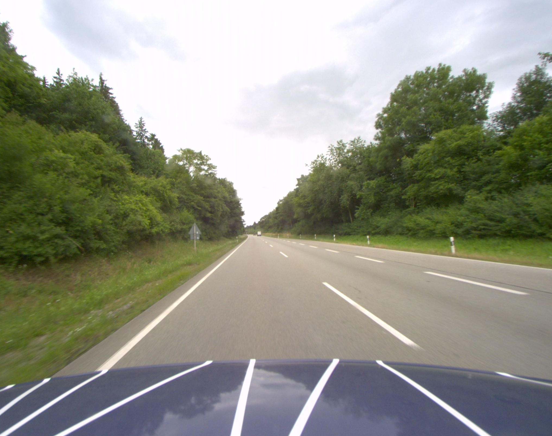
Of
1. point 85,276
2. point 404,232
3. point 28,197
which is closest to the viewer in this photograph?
point 28,197

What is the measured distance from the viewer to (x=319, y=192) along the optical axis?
50004 mm

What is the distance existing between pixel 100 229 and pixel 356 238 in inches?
1267

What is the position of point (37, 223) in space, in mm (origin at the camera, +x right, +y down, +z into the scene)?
(-7379, 171, 6916)

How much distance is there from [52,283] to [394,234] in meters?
29.0

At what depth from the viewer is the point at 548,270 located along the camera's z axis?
404 inches

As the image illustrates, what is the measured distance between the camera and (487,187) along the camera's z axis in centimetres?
2181

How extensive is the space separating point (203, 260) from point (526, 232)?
18.4m

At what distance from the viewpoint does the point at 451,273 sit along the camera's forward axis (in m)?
9.24

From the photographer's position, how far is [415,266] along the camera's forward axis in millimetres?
11333

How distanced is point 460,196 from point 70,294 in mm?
27224

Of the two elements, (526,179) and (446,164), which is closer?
(526,179)

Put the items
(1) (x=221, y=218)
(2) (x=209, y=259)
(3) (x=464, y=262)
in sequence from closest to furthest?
1. (3) (x=464, y=262)
2. (2) (x=209, y=259)
3. (1) (x=221, y=218)

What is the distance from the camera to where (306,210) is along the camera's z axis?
185 ft

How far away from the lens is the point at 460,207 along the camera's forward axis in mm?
22110

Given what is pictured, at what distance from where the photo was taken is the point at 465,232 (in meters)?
18.9

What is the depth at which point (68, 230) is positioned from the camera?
8061mm

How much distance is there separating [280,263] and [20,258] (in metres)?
10.2

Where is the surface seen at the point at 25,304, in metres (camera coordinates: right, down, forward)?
(-6.25, 2.13, 5.39)

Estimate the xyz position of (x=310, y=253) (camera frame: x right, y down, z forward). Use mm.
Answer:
(2431, 2695, 18396)

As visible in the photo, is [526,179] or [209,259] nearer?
[209,259]

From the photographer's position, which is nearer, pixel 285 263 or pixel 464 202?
pixel 285 263

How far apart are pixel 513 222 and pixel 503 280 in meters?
10.9
